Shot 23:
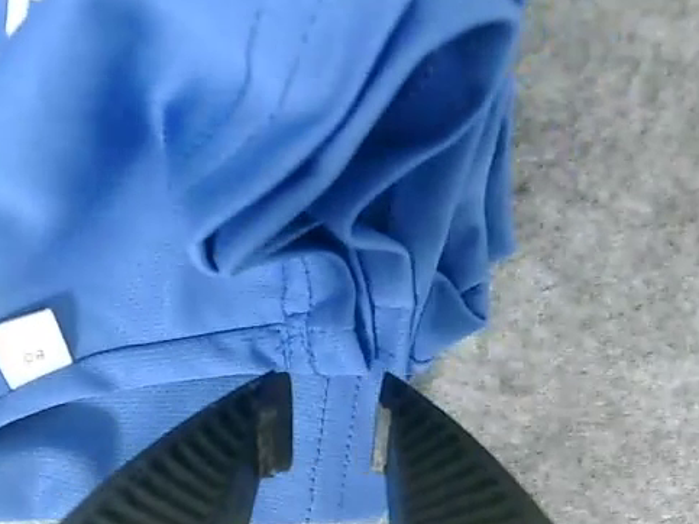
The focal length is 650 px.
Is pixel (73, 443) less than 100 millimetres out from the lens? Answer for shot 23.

no

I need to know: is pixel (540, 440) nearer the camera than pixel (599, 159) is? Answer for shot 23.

no

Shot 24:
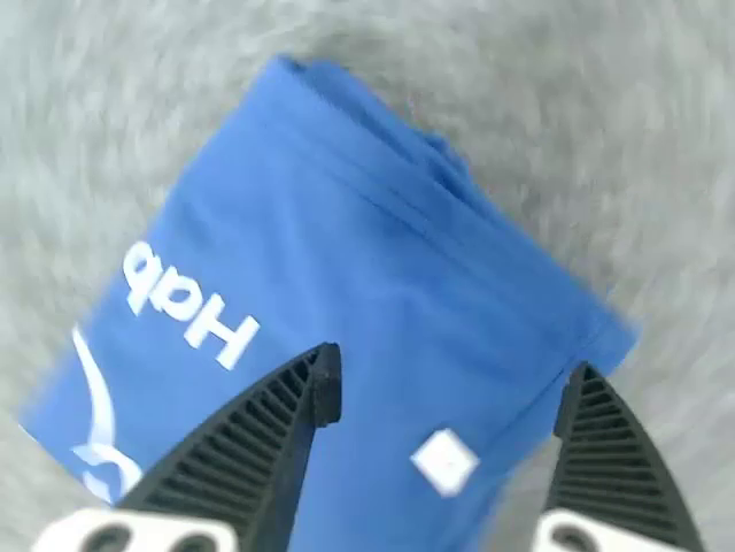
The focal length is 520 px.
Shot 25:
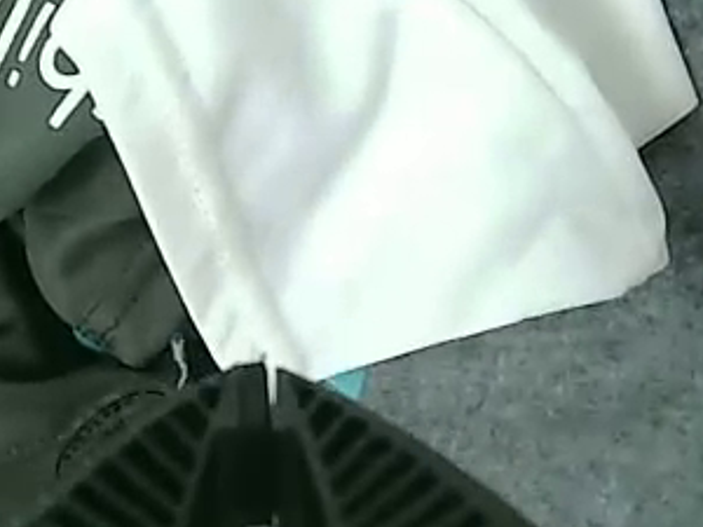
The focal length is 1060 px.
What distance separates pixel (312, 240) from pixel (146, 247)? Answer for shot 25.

36 millimetres

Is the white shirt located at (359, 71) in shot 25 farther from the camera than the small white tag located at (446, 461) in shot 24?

yes

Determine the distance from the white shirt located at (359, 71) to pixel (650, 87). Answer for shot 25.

93 millimetres

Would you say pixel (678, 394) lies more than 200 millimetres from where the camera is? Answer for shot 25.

yes

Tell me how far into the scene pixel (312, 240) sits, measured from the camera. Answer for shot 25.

228 millimetres

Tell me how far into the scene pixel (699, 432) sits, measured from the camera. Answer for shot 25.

272 millimetres

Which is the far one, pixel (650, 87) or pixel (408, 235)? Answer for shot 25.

pixel (650, 87)

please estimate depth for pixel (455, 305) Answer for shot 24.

183 millimetres

